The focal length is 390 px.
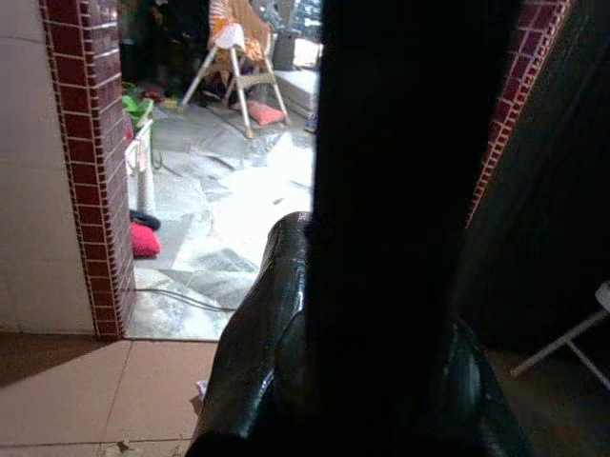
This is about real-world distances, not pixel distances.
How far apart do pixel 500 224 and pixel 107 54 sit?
0.98 meters

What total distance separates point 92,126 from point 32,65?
130 mm

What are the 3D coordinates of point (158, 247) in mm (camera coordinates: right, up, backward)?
(-533, -76, -1392)

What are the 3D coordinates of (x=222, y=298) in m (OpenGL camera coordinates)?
(-0.280, -0.238, -1.280)

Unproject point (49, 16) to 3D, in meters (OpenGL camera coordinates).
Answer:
(-0.427, 0.346, -0.645)

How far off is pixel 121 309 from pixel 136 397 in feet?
0.74

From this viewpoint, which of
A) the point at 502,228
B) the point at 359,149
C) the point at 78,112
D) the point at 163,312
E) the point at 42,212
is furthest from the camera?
the point at 163,312

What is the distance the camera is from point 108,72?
29.93 inches

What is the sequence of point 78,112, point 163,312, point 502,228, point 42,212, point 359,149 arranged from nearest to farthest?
point 359,149
point 78,112
point 42,212
point 502,228
point 163,312

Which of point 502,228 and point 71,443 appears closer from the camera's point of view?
point 71,443

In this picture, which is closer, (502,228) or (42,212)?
(42,212)

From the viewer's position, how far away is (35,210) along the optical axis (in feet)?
2.77

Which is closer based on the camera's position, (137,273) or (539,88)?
(539,88)

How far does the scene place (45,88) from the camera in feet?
2.31

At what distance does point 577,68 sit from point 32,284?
1.33 m

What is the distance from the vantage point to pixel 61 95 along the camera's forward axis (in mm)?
713

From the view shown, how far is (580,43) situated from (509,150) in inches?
9.52

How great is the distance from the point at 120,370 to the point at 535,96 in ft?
3.88

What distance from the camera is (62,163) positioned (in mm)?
786

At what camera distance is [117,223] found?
92.3 centimetres

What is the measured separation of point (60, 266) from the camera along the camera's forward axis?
92.8 cm

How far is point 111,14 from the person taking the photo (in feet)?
2.49

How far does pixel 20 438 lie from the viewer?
835 mm
